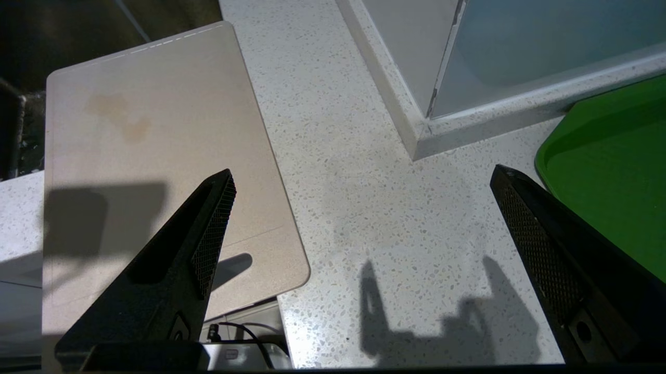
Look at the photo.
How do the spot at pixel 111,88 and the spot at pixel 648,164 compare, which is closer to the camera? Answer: The spot at pixel 648,164
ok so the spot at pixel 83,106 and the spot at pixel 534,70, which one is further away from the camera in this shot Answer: The spot at pixel 83,106
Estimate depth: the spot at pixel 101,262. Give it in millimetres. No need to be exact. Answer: 330 millimetres
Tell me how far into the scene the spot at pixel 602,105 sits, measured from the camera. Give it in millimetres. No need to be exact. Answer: 343 millimetres
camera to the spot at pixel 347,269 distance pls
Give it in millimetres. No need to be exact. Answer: 313 millimetres
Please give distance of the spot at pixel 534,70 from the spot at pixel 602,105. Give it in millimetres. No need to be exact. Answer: 100 millimetres
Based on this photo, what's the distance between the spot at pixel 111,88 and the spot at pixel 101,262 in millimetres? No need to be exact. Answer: 235 millimetres
